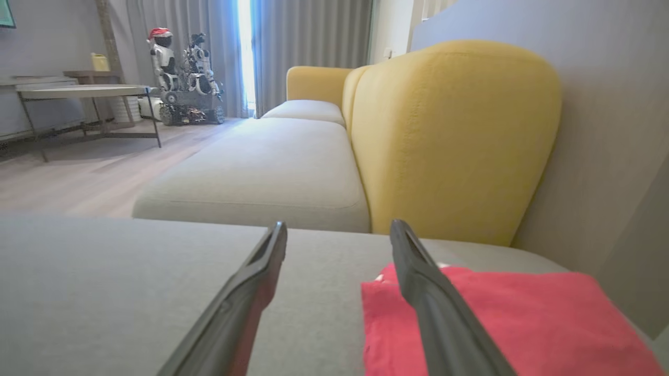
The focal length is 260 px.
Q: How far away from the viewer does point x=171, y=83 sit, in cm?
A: Approximately 303 centimeters
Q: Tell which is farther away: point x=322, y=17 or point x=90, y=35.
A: Point x=322, y=17
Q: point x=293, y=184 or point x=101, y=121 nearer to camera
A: Point x=293, y=184
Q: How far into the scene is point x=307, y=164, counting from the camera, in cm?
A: Approximately 75 centimeters
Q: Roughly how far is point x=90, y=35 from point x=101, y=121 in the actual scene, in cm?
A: Approximately 87 centimeters
